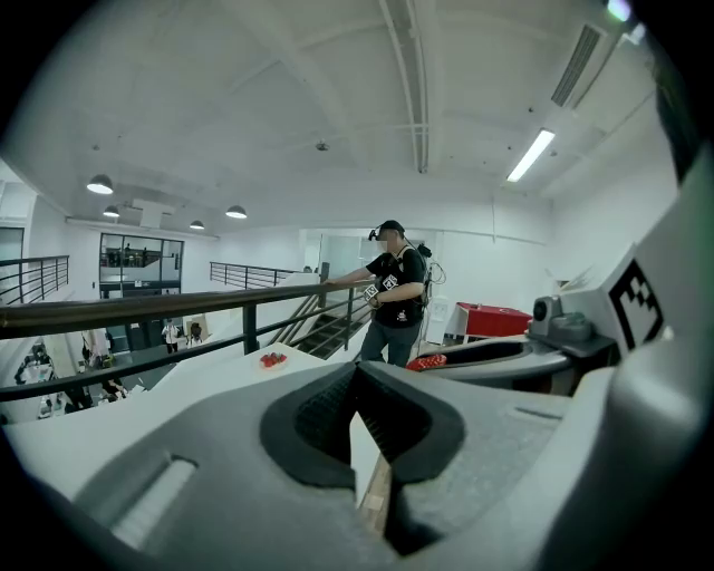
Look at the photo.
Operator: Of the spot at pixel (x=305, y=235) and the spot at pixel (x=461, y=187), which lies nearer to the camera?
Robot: the spot at pixel (x=461, y=187)
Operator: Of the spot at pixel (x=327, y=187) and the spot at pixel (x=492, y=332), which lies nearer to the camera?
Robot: the spot at pixel (x=492, y=332)
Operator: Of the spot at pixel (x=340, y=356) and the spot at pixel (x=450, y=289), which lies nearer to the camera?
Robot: the spot at pixel (x=340, y=356)
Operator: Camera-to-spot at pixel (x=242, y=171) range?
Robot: 3.07 meters
